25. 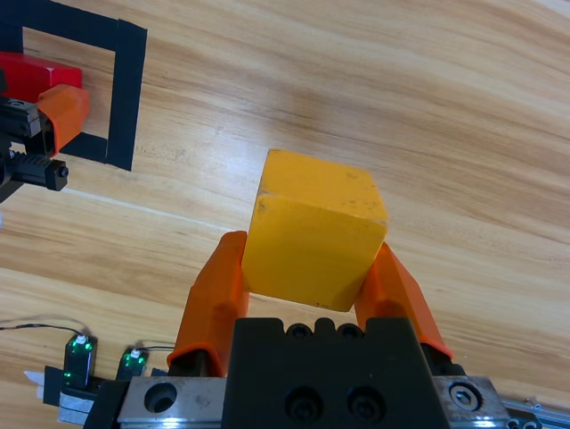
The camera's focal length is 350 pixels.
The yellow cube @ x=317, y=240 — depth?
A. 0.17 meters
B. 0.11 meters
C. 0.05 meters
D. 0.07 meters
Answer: B
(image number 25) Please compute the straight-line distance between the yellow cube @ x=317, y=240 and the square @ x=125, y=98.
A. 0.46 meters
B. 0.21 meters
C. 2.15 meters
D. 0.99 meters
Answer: B
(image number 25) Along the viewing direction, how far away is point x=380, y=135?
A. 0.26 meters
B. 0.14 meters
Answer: A
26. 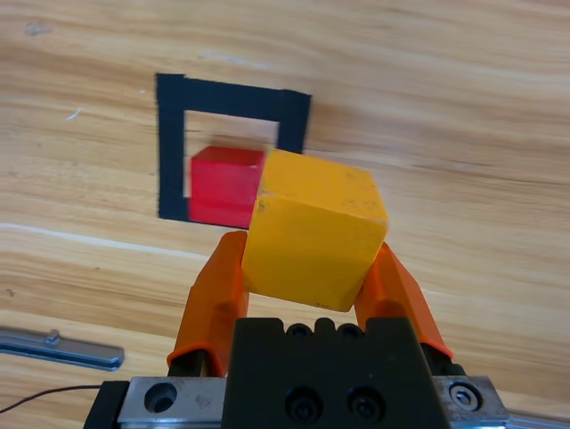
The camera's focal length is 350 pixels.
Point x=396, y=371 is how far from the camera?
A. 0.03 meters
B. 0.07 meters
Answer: B
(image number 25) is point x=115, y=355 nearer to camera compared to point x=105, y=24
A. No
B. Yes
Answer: A
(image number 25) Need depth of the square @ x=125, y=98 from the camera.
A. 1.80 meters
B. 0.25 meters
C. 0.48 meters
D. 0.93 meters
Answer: B
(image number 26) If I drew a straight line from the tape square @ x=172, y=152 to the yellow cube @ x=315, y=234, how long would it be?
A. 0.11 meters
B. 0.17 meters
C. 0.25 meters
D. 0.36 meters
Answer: B
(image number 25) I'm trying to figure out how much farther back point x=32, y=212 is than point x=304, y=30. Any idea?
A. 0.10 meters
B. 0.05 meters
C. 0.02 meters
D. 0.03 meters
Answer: B
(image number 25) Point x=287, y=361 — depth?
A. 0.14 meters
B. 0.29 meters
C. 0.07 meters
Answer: C
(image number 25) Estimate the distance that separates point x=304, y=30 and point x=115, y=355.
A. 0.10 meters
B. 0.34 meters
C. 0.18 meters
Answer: B
